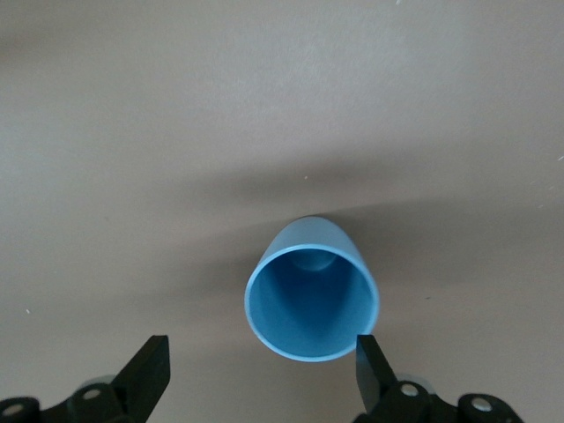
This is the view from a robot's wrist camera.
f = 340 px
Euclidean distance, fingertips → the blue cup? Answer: 5.2in
